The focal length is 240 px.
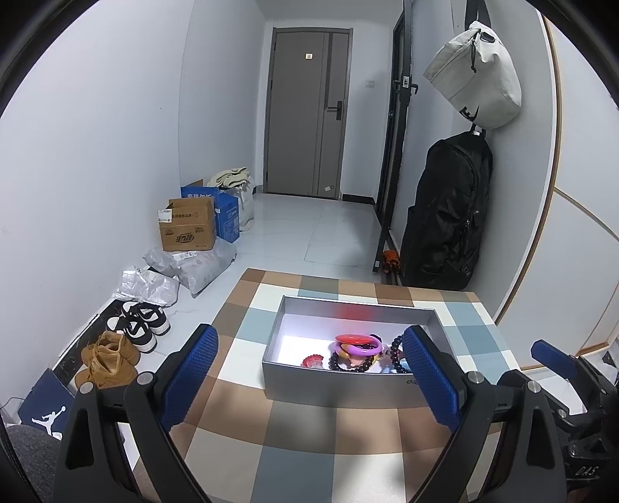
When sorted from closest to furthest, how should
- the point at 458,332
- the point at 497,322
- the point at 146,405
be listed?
the point at 146,405
the point at 458,332
the point at 497,322

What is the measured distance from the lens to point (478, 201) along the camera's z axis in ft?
1.42

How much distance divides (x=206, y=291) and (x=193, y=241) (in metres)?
0.25

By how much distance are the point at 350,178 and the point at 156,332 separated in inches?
89.23

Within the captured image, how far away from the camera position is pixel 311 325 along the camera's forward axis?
0.28 meters

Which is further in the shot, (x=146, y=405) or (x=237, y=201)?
(x=237, y=201)

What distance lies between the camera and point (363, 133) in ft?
6.99

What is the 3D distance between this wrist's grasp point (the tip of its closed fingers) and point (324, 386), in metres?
0.09

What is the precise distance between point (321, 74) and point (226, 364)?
261.7 cm

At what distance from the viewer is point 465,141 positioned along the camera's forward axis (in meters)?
0.44

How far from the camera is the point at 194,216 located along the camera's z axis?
0.99m

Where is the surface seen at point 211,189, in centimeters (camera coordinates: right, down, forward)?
(-53.0, -40.4, 117.5)

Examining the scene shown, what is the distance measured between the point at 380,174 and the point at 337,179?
0.47 m

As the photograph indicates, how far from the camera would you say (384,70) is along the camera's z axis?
1.74 meters

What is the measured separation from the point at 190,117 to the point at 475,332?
156.4 centimetres

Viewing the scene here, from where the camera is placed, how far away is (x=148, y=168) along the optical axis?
86.8 centimetres

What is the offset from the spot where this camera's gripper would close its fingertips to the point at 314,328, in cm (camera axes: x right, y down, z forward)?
(0.7, 4.3, 14.7)

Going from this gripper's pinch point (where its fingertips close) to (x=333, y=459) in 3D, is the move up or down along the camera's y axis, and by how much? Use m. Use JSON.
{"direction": "down", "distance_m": 0.134}

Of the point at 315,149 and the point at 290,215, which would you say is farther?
the point at 315,149

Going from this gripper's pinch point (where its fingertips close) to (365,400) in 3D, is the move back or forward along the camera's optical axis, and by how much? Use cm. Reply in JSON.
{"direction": "forward", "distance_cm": 6.3}

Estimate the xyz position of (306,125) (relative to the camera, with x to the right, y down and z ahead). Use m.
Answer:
(-0.026, -1.422, 2.170)

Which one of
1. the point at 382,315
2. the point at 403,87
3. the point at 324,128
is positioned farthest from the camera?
the point at 324,128

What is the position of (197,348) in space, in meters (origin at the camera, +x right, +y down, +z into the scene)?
(-0.044, 0.033, 0.083)

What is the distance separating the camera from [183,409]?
0.07 meters

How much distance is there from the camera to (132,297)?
79.5 cm

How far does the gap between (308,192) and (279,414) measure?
8.221ft

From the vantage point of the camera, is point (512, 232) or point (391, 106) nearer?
point (512, 232)
